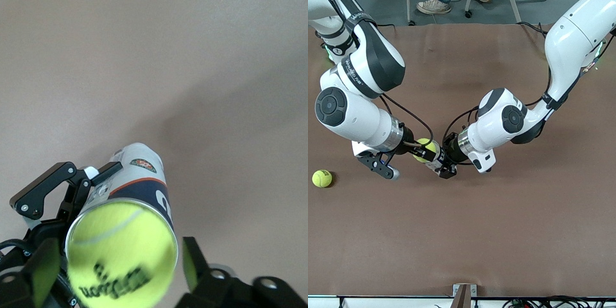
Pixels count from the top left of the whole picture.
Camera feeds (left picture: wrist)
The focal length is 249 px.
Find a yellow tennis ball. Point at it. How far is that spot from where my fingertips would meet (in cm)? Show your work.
Where the fingertips would meet: at (120, 245), depth: about 16.4 cm
Yellow tennis ball: at (123, 257), depth: about 14.1 cm
Forward = object depth - fingertip depth = 14.1 - 16.4 = -2.3 cm
Right of the fingertips: about 0.3 cm
Down from the fingertips: about -0.1 cm
Distance = sqrt(forward^2 + right^2 + down^2) = sqrt((-2.3)^2 + 0.3^2 + (-0.1)^2) = 2.3 cm
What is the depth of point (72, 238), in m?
0.149
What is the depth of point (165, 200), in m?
0.175
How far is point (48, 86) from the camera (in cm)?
42.6
